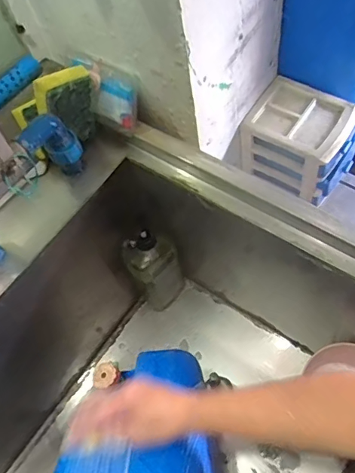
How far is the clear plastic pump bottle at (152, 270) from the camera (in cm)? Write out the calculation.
Edge pixels: (136, 234), (175, 298)
Actual size ≈ 14.5 cm
Apparent size = √((175 − 136)² + (298 − 234)²) = 75 px
Focal length ≈ 450 px
Distance = focal length × actual size ÷ apparent size = 450 × 14.5 ÷ 75 = 87.0 cm
